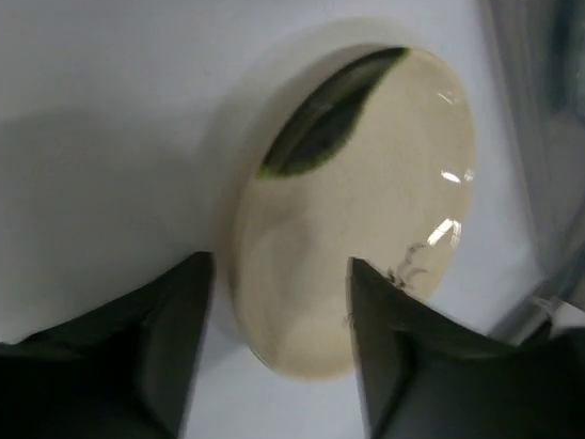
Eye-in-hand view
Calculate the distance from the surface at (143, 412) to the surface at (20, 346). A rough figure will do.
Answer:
About 31 mm.
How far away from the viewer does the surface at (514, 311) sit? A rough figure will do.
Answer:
About 406 mm.
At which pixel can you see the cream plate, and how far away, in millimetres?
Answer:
(368, 226), 211 mm
